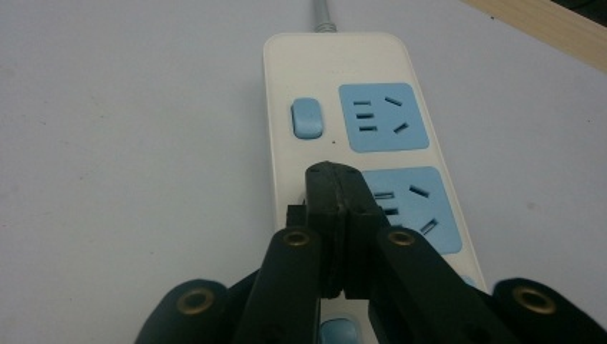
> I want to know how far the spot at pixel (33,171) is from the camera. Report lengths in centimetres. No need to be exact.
14 cm
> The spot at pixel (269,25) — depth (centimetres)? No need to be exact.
19 cm
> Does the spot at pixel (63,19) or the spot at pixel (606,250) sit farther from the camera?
the spot at pixel (63,19)
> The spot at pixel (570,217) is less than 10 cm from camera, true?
no
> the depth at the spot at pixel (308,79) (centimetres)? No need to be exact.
14 cm
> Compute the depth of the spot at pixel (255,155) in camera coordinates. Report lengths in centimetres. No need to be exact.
15 cm
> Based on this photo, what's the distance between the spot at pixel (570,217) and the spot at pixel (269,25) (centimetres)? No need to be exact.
19 cm
